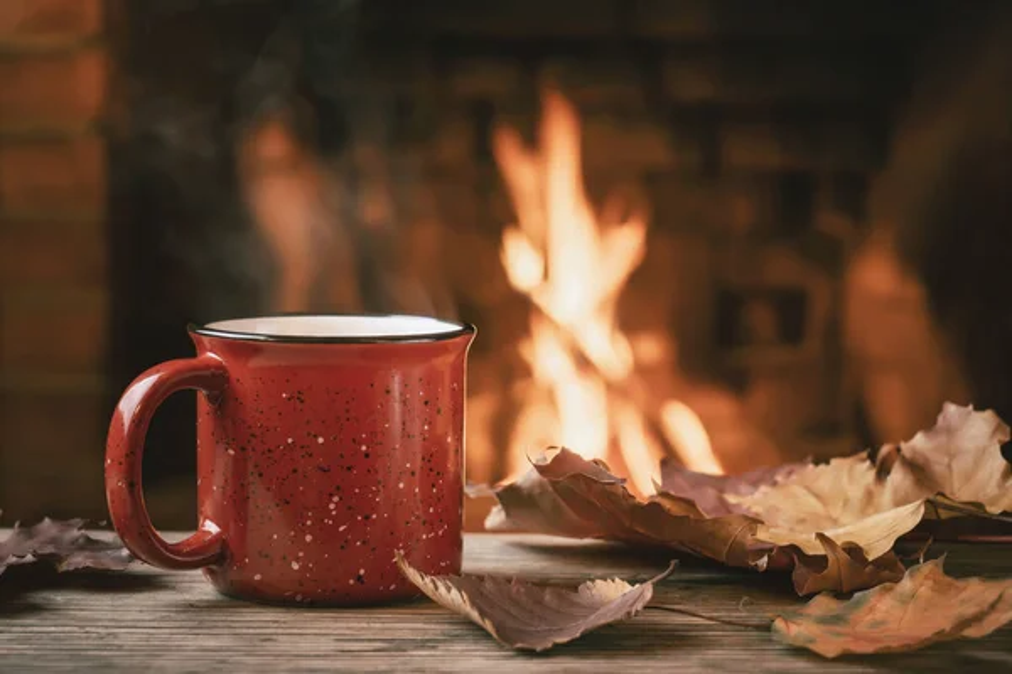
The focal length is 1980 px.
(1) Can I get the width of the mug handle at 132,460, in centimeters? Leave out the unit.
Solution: 4.1
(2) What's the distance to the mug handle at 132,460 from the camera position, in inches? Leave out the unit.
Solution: 24.1
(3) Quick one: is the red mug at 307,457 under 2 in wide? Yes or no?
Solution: no
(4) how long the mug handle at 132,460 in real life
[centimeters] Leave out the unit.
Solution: 6.3
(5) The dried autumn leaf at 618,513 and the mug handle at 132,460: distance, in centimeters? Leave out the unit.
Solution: 16.6
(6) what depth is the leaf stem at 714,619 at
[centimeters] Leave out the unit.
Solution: 61.9
